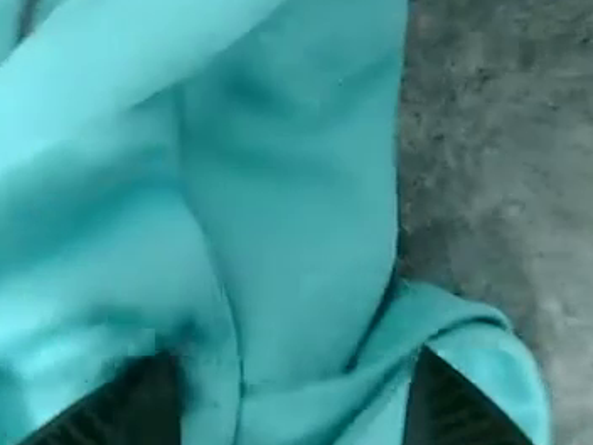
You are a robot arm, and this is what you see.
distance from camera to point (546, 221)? about 0.160m
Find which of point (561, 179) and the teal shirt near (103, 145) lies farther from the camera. point (561, 179)
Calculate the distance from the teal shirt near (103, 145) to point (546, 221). about 0.091m
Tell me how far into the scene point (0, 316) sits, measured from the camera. about 0.120m
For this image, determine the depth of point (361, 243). about 0.137m
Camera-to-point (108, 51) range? about 0.120m
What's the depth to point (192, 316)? about 0.127m
